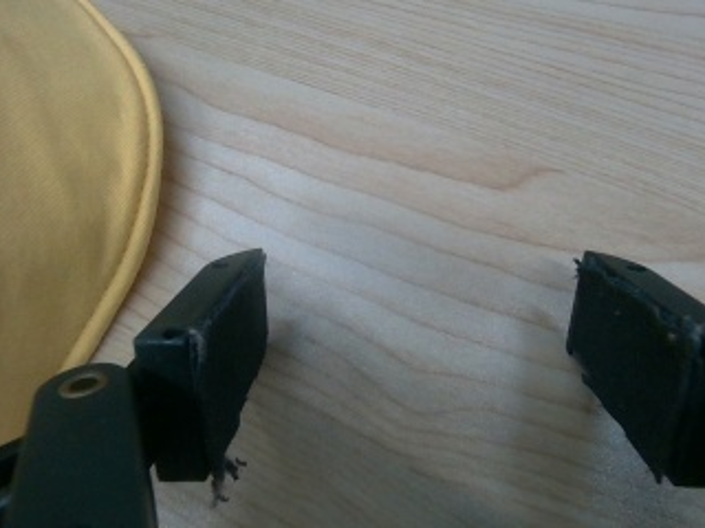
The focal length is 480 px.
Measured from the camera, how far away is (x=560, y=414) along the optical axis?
99 mm

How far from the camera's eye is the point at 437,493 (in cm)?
9.3

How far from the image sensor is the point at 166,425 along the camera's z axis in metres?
0.067

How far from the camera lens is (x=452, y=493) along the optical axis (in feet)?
0.304

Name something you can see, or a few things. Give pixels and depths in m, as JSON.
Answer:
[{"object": "yellow cloth sun hat", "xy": [5, 232], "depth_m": 0.090}]

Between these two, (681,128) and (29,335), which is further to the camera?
(681,128)

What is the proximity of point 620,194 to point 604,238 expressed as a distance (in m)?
0.016

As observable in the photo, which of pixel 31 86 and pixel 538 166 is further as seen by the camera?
pixel 538 166

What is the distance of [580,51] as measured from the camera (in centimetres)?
15.4

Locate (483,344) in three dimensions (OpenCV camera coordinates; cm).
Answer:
(3.0, 1.8, 10.7)

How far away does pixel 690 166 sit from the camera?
0.130m

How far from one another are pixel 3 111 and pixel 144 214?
32 mm

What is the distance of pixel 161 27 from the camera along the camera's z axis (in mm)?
165

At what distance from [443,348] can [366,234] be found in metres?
0.035

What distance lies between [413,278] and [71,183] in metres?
0.077

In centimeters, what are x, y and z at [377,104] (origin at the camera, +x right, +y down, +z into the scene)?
(0.8, -4.8, 14.4)

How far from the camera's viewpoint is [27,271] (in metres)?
0.093

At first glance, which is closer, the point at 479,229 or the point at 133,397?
the point at 133,397
